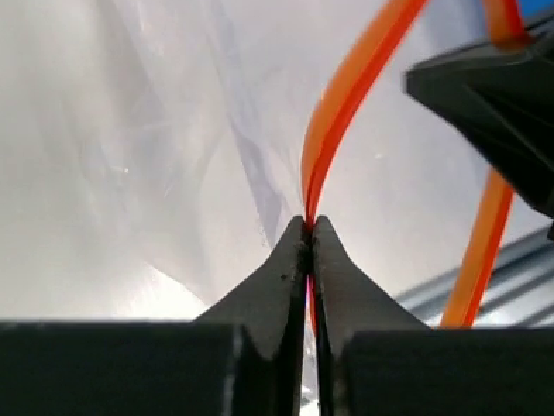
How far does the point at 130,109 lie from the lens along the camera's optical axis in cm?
38.6

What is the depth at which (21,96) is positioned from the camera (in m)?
0.364

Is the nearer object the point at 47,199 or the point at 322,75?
the point at 47,199

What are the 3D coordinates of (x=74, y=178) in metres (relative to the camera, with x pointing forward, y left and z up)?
(0.374, 0.136, 0.021)

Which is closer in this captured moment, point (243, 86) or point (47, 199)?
point (47, 199)

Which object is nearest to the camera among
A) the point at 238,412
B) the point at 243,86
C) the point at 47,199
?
the point at 238,412

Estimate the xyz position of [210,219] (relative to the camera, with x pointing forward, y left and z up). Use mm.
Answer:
(404, 48, -7)

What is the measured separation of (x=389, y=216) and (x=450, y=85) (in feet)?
0.868

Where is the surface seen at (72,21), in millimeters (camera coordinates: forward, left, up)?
(374, 141, 129)

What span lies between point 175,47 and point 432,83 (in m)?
0.247

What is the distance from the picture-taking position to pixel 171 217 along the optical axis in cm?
39.5

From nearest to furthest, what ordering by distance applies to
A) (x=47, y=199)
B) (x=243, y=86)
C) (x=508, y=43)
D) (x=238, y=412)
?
(x=238, y=412)
(x=508, y=43)
(x=47, y=199)
(x=243, y=86)

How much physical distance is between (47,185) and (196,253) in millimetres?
109

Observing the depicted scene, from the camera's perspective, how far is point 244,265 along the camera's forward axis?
1.349 ft

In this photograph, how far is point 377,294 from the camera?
0.091m

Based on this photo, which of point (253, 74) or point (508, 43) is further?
point (253, 74)

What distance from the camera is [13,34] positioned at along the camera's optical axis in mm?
362

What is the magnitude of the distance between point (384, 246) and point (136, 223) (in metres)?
0.196

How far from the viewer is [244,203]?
1.350 ft

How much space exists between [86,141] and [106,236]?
6.5 centimetres

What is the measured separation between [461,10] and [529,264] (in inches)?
9.54

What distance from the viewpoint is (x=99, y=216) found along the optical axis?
1.244 ft

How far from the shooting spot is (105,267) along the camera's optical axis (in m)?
0.381
